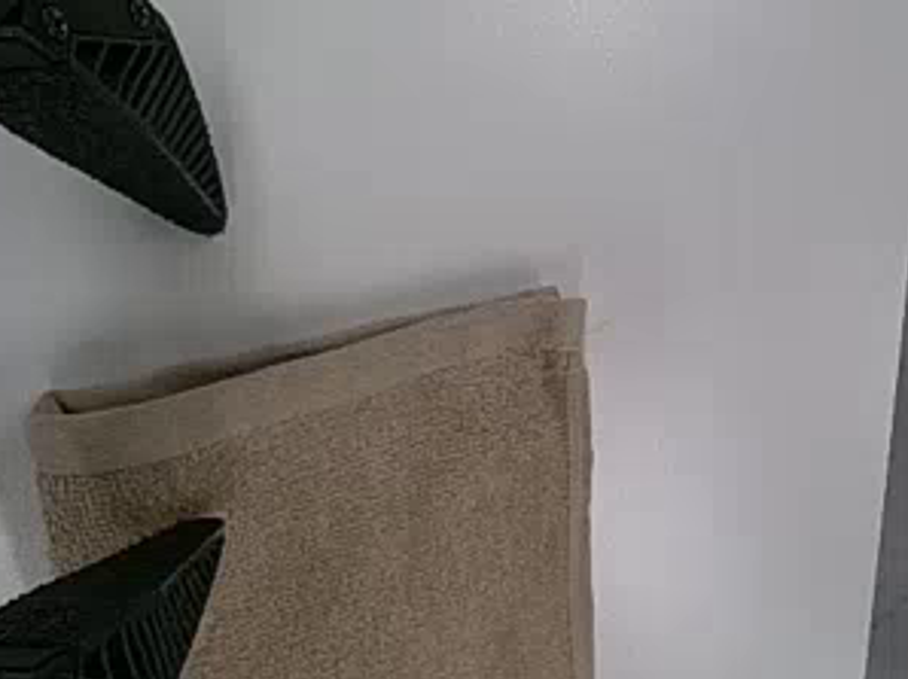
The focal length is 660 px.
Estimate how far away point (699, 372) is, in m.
0.268
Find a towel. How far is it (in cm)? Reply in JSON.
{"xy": [379, 446], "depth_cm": 20.8}
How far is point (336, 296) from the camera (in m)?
0.198
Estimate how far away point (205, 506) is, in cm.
18.8
